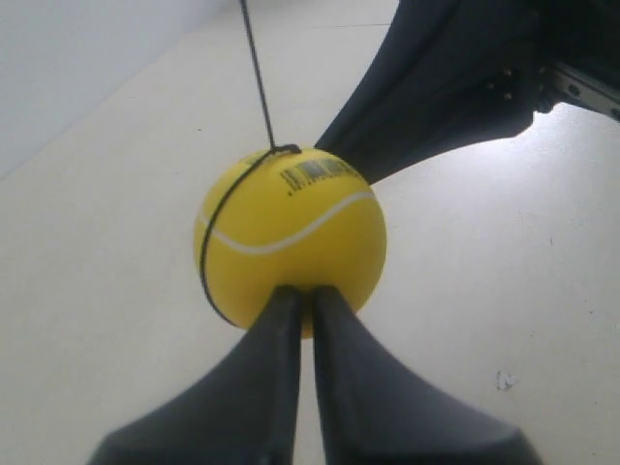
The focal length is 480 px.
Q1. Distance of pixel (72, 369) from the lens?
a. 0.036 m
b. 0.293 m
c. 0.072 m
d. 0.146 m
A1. b

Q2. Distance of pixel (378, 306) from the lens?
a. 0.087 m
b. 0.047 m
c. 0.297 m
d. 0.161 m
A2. c

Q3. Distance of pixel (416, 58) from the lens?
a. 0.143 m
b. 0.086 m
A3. a

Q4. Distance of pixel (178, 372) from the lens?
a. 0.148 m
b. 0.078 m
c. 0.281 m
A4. c

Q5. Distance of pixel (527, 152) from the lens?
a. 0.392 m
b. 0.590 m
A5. a

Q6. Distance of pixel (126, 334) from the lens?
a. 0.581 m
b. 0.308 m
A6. b

